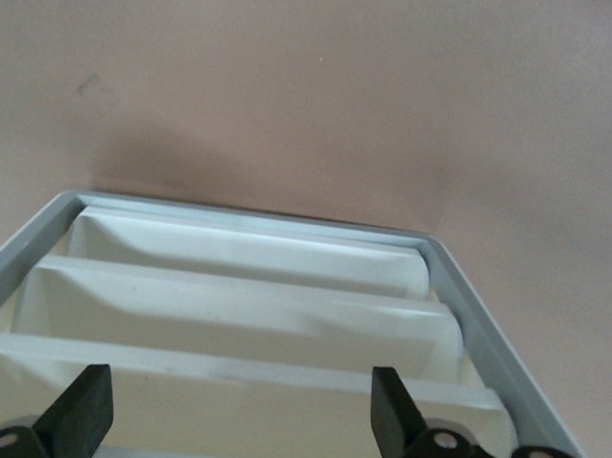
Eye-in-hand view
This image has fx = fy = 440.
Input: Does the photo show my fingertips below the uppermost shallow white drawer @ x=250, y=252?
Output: Yes.
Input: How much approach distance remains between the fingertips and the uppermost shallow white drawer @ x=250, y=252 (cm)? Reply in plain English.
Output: Something like 16.1 cm.
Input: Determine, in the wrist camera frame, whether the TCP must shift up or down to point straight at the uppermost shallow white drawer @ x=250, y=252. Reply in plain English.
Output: Go up to aim at the uppermost shallow white drawer @ x=250, y=252.
